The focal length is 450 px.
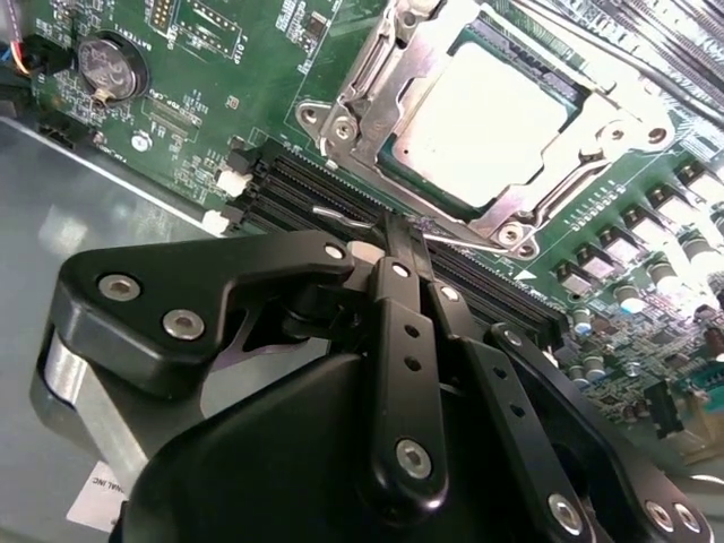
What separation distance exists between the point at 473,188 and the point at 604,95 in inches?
1.78

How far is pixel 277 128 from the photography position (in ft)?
0.517

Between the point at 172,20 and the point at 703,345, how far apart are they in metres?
0.235

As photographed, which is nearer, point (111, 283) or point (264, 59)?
point (111, 283)

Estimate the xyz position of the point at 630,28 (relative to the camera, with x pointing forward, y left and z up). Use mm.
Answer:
(118, -72, 64)

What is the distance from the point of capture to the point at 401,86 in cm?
13.3

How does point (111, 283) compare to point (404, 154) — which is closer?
point (111, 283)

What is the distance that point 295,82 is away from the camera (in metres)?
0.145

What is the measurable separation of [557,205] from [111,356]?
137 millimetres

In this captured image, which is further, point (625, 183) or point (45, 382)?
point (625, 183)

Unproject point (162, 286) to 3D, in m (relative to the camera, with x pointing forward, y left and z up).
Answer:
(0.076, 0.034, -0.003)

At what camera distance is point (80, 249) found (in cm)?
15.3

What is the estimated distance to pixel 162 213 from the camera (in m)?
0.180

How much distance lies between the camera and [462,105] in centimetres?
13.3

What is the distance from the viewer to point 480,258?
0.178 metres

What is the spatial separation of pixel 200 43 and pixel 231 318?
9.9 centimetres

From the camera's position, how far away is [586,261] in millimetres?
161

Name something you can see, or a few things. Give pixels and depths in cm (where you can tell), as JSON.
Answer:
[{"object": "wire locking lever", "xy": [336, 214]}, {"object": "closed cpu cover", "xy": [360, 97], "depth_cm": 13.9}]
